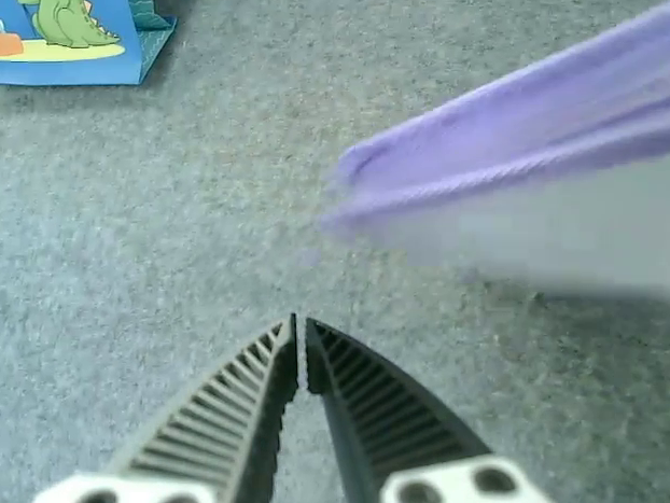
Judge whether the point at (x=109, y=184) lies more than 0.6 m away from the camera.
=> No.
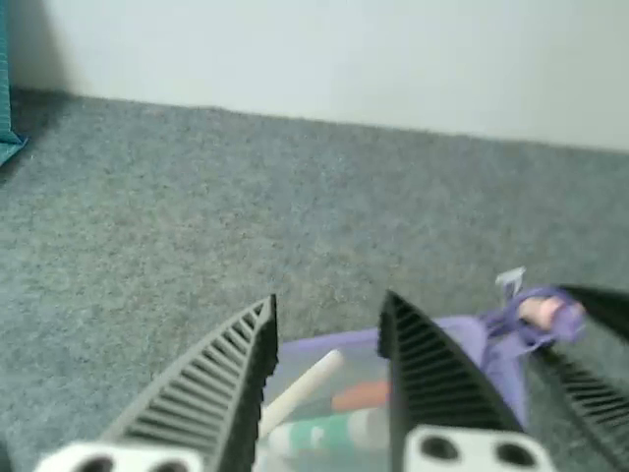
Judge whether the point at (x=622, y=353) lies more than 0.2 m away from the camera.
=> Yes.
